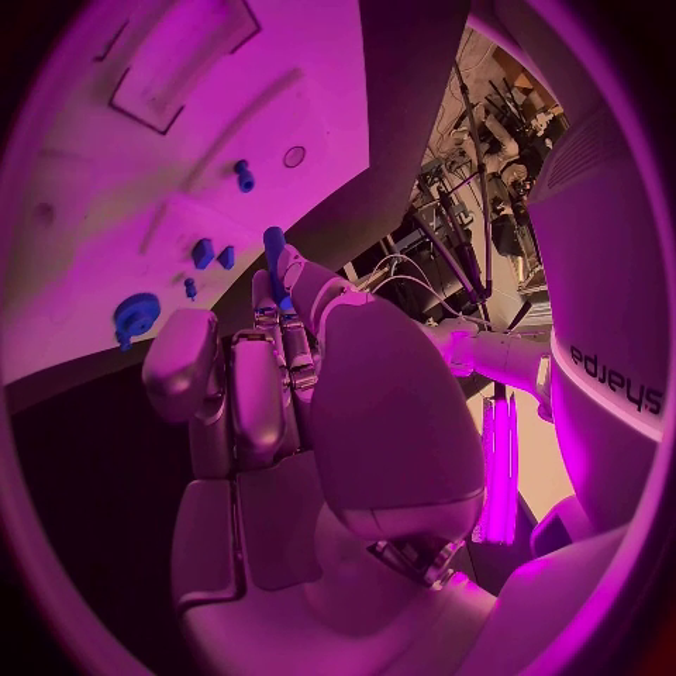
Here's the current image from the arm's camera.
[request] Does the gap between the lens and point <207, 295> exceed 180 mm? Answer yes or no.
[reply] Yes
[request] Does the gap between the lens and point <475, 351> exceed 870 mm? Answer yes or no.
[reply] No
[request] Does the gap between the lens and point <366, 211> exceed 600 mm? Answer yes or no.
[reply] No
[request] Does the gap between the lens and point <282, 133> exceed 200 mm? Answer yes or no.
[reply] No
[request] Does the gap between the lens and point <497, 396> exceed 200 mm? Answer yes or no.
[reply] Yes
[request] Does the gap between the lens and point <493, 341> exceed 190 mm? Answer yes or no.
[reply] Yes
[request] Estimate the distance between the camera and point <226, 204>.
[reply] 147 mm
